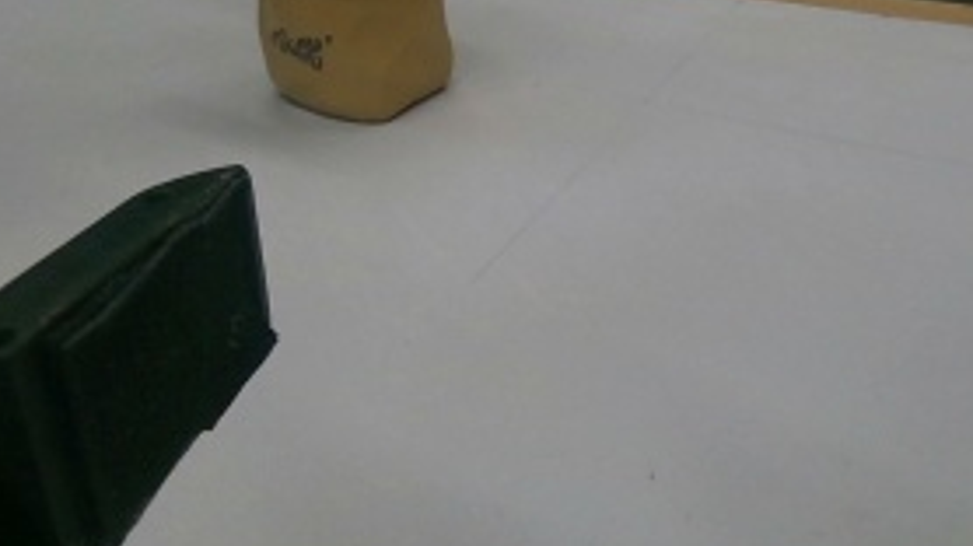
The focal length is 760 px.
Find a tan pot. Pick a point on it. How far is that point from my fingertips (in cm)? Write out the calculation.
Where the fingertips would meet: at (626, 196), depth ≈ 11.0 cm
Tan pot: at (351, 15), depth ≈ 29.3 cm
Forward = object depth - fingertip depth = 29.3 - 11.0 = 18.3 cm
Right of the fingertips ≈ -9.2 cm
Down from the fingertips ≈ -6.4 cm
Total distance = √(forward² + right² + down²) = √(18.3² + (-9.2)² + (-6.4)²) = 21.5 cm
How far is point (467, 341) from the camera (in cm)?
20.9
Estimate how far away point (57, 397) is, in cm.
5.7
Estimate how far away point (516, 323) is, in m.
0.21
